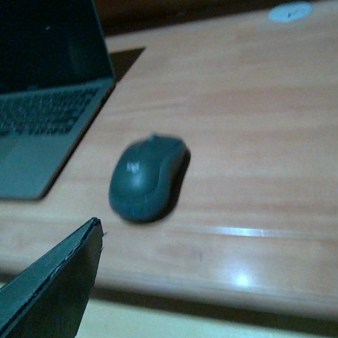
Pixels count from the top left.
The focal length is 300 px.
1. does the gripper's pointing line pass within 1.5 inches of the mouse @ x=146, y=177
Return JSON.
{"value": false}
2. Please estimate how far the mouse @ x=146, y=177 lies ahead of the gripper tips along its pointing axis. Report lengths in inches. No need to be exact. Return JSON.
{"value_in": 5}
